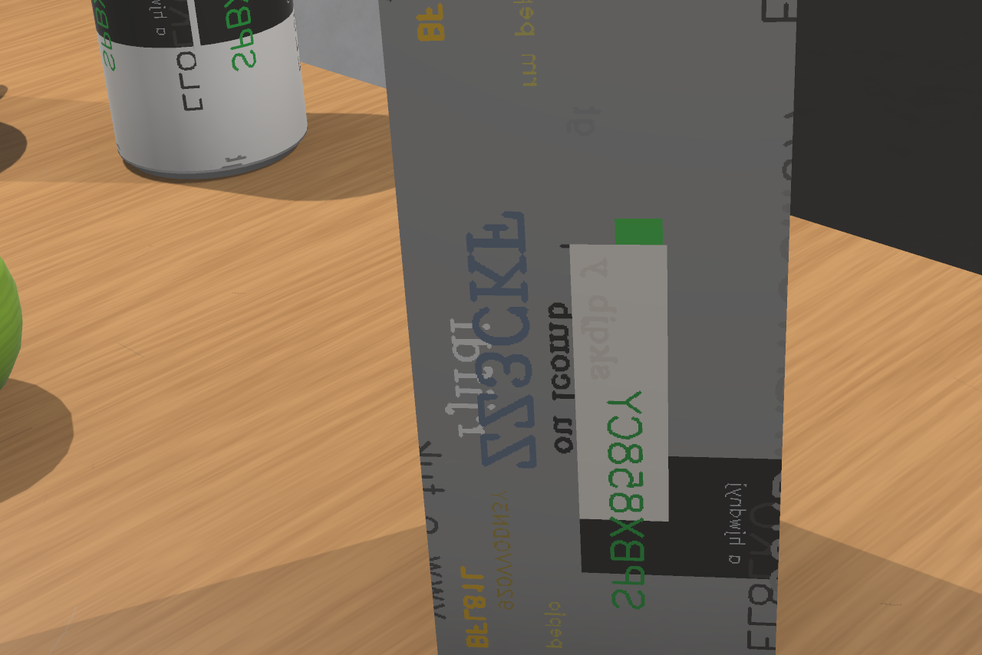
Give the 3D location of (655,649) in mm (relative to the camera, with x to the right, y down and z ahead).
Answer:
(34, 66, 338)

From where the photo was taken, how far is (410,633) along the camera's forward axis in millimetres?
371

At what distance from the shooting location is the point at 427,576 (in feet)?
1.28

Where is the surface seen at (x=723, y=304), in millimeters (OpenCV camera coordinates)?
(42, -4, 298)

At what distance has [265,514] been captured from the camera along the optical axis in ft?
1.36

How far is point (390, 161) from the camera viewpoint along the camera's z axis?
0.62m

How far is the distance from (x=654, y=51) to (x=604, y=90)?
0.01m

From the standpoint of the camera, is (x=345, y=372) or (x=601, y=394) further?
(x=345, y=372)

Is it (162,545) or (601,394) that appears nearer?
(601,394)

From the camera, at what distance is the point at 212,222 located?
57.8 cm

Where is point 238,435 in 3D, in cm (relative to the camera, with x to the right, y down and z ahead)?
(-6.9, 3.0, 45.0)

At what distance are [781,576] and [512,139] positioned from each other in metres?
0.14

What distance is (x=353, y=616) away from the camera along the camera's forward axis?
1.237ft

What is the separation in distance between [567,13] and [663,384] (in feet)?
0.24

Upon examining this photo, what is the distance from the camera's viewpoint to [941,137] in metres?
2.60

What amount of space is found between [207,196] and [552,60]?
1.111 feet

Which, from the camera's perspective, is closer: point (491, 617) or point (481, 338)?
point (481, 338)

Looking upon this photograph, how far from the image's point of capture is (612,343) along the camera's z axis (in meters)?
0.30

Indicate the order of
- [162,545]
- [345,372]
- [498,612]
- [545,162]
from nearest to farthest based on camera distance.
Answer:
[545,162] → [498,612] → [162,545] → [345,372]

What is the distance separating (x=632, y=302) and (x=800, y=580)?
111 mm

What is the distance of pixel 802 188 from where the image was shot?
245.6 cm

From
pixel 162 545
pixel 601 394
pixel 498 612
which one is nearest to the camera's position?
pixel 601 394
